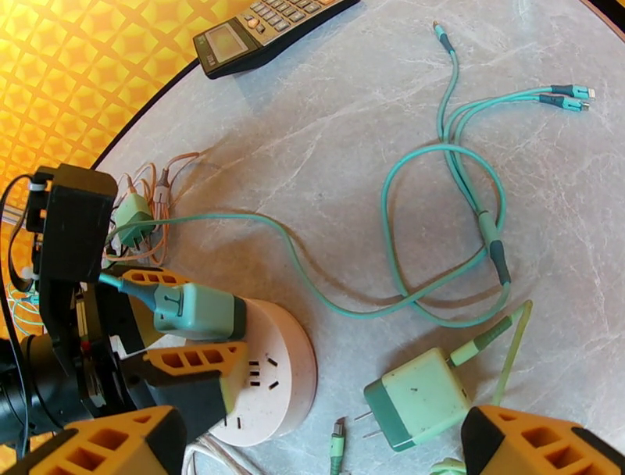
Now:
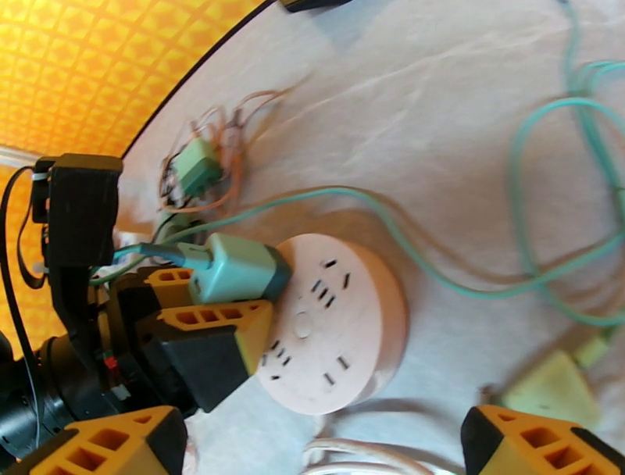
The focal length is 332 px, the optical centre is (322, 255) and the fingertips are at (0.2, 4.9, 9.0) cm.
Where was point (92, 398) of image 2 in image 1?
[69, 400]
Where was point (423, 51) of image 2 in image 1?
[318, 112]
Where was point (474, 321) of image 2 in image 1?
[357, 336]
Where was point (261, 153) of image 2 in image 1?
[186, 207]
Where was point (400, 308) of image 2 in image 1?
[301, 333]
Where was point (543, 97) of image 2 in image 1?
[415, 144]
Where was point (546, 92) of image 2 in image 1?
[418, 139]
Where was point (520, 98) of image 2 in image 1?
[396, 148]
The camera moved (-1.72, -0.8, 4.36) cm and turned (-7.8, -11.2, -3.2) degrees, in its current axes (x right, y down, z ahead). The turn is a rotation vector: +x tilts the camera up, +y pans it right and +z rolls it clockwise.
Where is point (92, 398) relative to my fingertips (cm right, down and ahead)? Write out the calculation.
Same point in image 1: (69, 400)
Lens distortion: too large to triangulate
Depth ~ 12.0 cm
Right of the camera ~ -11.5 cm
Down from the camera ~ 7.2 cm
Offset = (right, down, depth) - fingertips = (-11.5, 7.2, 12.0) - (0.2, 4.9, 9.0) = (-11.7, 2.3, 3.0) cm
Would closing now pinch that exact spot? no
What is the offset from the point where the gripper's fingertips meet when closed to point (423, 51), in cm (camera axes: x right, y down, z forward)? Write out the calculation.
Same point in image 1: (318, 112)
Lens distortion: too large to triangulate
Depth ~ 18.2 cm
Right of the camera ~ 6.8 cm
Down from the camera ~ -13.8 cm
Offset = (right, down, depth) - fingertips = (6.8, -13.8, 18.2) - (0.2, 4.9, 9.0) = (6.6, -18.7, 9.2) cm
Would closing now pinch that exact spot? no
